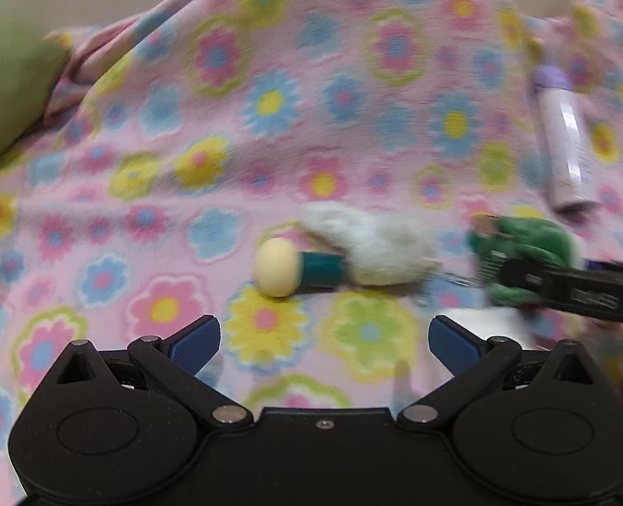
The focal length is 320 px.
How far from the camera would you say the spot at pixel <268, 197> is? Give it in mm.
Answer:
290
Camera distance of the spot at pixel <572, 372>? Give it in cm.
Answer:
6.6
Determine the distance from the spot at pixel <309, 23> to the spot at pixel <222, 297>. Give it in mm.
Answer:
262
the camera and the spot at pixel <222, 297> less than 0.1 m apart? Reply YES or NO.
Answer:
NO.
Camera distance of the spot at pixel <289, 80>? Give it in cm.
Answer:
27.8
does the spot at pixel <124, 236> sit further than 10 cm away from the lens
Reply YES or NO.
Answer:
YES.
